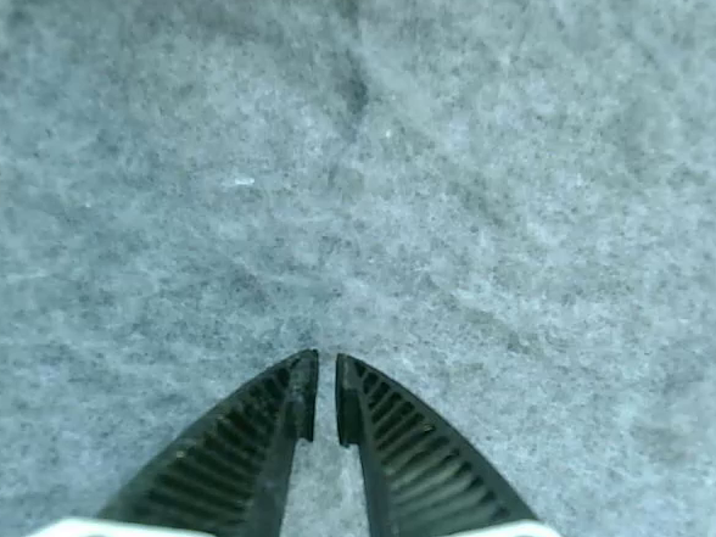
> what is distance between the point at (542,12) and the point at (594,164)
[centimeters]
My estimate is 4.3 centimeters.
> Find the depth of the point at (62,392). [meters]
Its depth is about 0.126 meters.
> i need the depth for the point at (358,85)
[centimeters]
That's 14.0 centimeters.
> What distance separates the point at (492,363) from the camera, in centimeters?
It's about 13.5 centimeters away.
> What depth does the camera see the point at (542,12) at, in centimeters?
Its depth is about 14.6 centimeters.
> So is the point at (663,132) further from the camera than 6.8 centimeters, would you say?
yes
